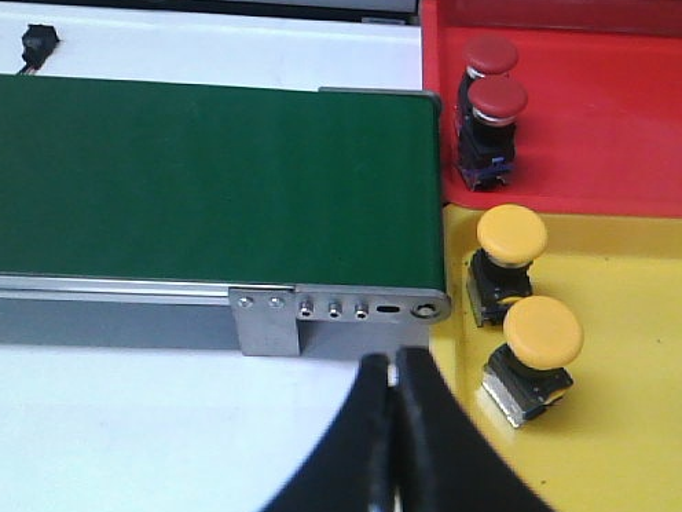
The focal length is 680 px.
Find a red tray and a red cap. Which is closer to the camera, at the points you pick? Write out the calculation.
Red tray: pixel (678, 105), depth ≈ 53.9 cm
Red cap: pixel (492, 55), depth ≈ 44.7 cm
Compare the depths: 44.7 < 53.9
Closer to the camera: red cap
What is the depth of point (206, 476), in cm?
34.9
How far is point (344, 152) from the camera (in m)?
0.400
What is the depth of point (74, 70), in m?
0.539
